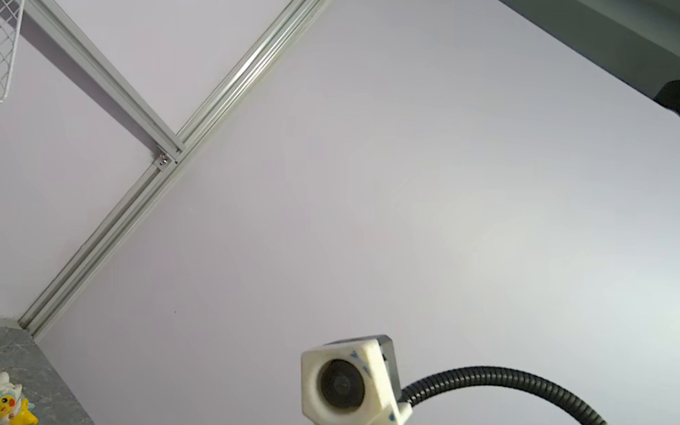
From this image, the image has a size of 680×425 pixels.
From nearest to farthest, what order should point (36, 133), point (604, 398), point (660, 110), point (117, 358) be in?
1. point (36, 133)
2. point (604, 398)
3. point (117, 358)
4. point (660, 110)

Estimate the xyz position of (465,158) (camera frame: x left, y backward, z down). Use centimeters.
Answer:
(-19.1, -78.3, -7.5)

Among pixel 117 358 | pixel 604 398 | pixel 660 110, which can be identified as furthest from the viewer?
pixel 660 110

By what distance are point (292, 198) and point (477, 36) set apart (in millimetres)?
397

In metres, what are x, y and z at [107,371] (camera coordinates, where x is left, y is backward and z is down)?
(0.394, -0.717, 0.251)

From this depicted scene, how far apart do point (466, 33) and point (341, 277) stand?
0.44 meters

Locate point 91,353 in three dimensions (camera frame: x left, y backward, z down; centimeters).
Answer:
(42.9, -72.8, 22.6)

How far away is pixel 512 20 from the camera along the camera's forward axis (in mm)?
848

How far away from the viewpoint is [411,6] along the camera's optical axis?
0.87 metres

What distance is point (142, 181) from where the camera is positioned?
793 millimetres

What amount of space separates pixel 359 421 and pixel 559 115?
0.72 metres

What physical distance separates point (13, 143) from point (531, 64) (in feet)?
2.56

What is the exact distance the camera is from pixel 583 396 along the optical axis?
2.203 feet

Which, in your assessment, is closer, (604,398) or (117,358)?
(604,398)

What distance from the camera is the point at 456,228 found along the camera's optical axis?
0.75m

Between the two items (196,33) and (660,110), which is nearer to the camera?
(196,33)

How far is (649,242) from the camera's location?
2.381 ft

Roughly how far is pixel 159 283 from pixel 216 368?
17.2 centimetres

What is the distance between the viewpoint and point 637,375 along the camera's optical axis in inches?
26.57

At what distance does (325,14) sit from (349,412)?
81.4 cm

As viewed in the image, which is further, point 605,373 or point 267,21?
point 267,21

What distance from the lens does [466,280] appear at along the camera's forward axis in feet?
2.39

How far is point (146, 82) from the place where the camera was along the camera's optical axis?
26.63 inches
